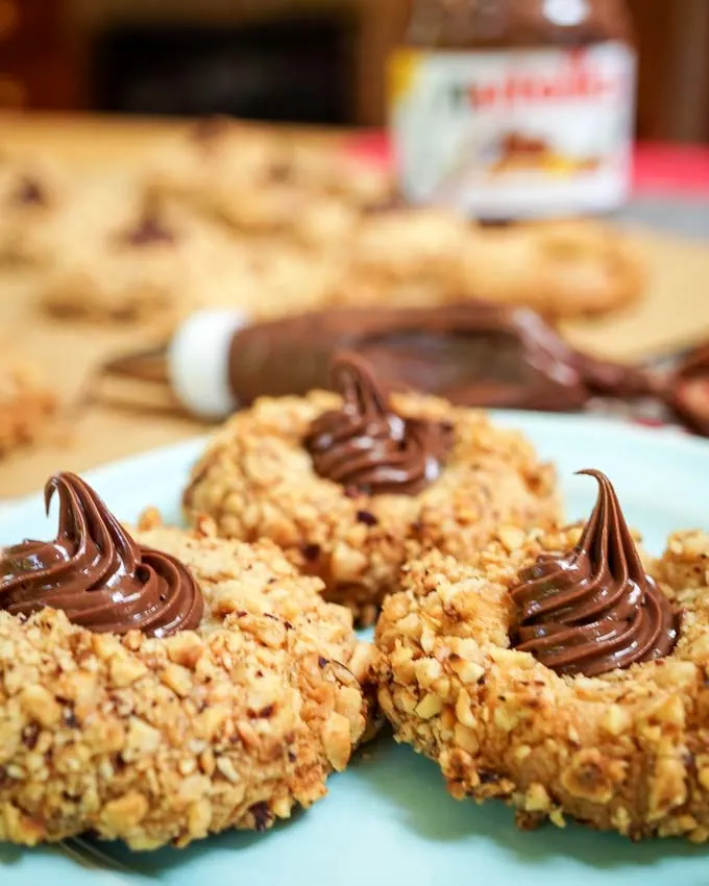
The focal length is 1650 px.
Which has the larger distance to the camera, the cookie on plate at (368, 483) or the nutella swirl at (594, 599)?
Farther: the cookie on plate
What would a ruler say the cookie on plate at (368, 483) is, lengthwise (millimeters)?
About 53 mm.
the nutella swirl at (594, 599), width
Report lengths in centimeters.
Probably around 2 cm.
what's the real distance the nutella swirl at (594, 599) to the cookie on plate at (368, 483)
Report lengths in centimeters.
I get 5 cm.
